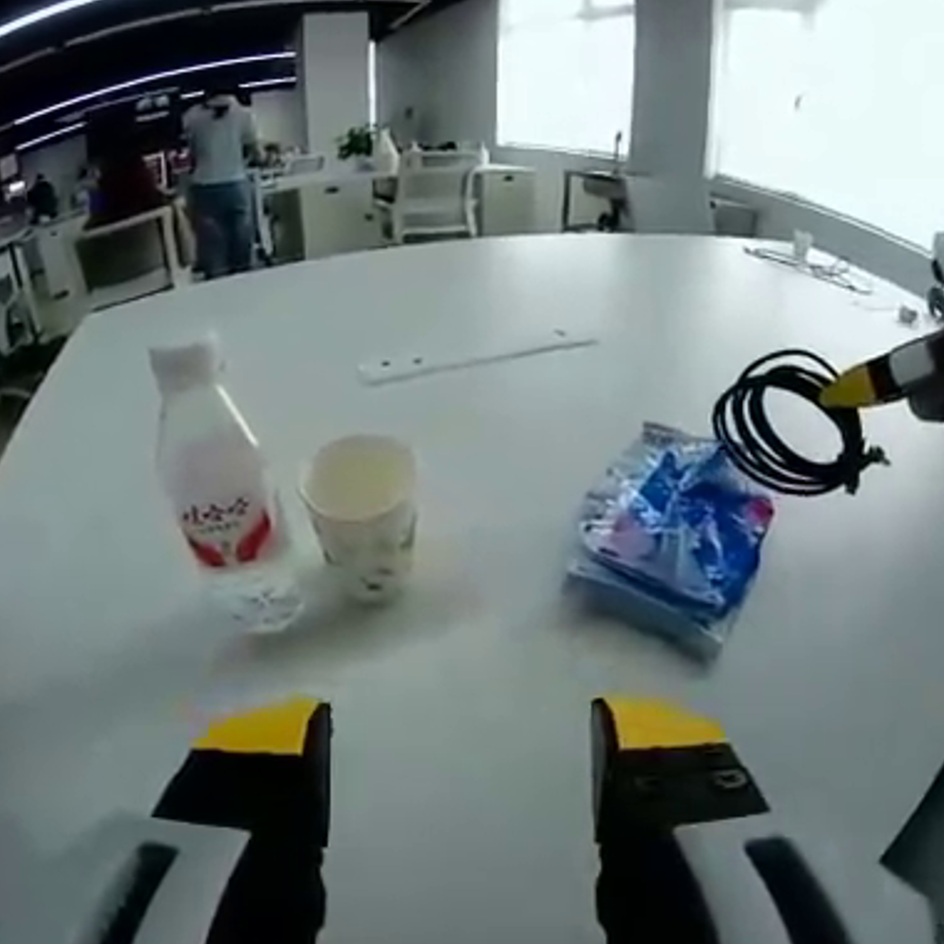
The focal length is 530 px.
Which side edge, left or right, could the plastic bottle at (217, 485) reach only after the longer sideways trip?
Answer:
right
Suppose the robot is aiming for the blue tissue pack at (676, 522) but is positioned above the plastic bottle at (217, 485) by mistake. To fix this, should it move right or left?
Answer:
right
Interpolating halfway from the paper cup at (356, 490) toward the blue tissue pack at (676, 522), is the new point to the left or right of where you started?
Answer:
right
